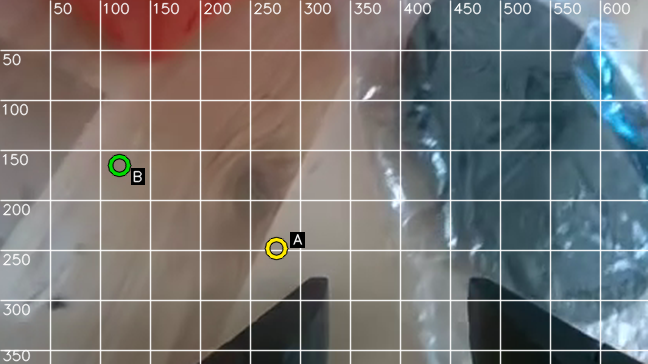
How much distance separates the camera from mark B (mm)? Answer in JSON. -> {"value_mm": 108}
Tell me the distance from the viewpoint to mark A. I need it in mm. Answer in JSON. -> {"value_mm": 112}
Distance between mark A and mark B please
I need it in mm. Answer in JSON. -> {"value_mm": 37}
